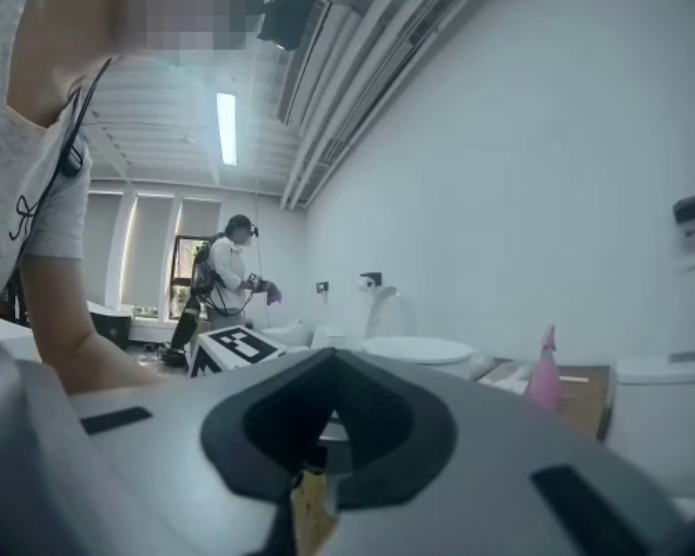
Which is farther out, the surface at x=358, y=148 or the surface at x=412, y=68? -> surface at x=358, y=148
How far away from the viewer does the surface at x=228, y=197 sit (m)? Digits only. -> 3.3
Depth reading at the surface at x=442, y=204 (m)? Digits only. -> 1.1
Are the camera and the surface at x=308, y=316 separated by more than 4 m? -> No
So how far is the surface at x=496, y=303 from the surface at x=228, y=197 (m)? Digits only. -> 4.1
